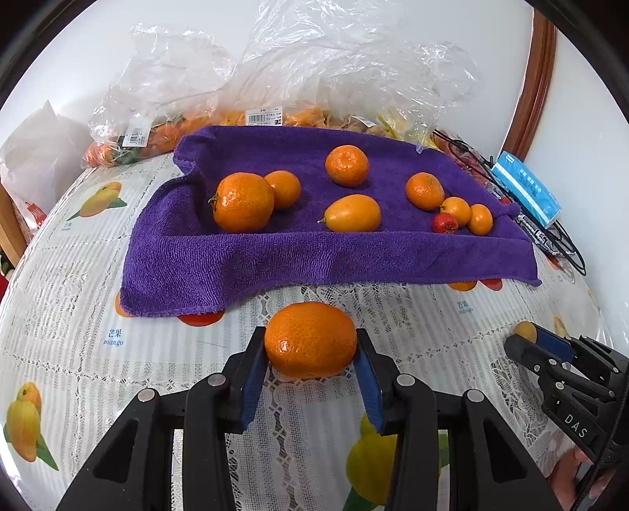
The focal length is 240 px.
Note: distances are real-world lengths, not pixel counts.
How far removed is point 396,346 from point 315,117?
326mm

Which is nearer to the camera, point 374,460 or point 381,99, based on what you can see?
point 374,460

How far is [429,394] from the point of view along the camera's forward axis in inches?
2.59

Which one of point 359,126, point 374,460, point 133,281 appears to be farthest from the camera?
point 359,126

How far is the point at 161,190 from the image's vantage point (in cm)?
13.6

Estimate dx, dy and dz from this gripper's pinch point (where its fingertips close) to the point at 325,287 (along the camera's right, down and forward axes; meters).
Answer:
(0.010, -0.026, 0.022)

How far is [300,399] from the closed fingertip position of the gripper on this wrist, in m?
0.036

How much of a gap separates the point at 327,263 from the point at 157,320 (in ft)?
0.349

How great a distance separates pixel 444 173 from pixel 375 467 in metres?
0.344

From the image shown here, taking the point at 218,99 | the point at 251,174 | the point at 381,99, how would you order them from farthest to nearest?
the point at 381,99
the point at 218,99
the point at 251,174

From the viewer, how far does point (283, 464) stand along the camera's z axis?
3.29 inches

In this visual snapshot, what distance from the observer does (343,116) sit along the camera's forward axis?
319mm

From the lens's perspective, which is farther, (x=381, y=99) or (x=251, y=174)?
(x=381, y=99)

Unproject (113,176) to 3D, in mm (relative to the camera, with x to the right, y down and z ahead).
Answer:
(-255, -125, 217)

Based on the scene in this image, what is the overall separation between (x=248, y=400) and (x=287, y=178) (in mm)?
157

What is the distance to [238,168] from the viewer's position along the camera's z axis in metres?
0.230

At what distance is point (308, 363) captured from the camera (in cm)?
9.1

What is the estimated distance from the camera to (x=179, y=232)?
12.2 centimetres

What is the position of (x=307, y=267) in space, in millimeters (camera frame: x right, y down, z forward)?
(-2, -3, 136)

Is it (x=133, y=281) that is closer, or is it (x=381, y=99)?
(x=133, y=281)

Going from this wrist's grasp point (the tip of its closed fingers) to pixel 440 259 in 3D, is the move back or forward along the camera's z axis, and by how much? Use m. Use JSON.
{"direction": "forward", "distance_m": 0.022}

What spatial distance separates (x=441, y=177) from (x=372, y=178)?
120 millimetres

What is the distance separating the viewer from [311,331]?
0.094 m

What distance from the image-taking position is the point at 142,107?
187 millimetres

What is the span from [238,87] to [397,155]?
22.7 centimetres

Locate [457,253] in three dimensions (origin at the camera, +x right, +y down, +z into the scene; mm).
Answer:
(108, -14, 154)

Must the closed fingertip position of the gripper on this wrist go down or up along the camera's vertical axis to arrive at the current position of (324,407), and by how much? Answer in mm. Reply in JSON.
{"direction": "down", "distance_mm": 31}
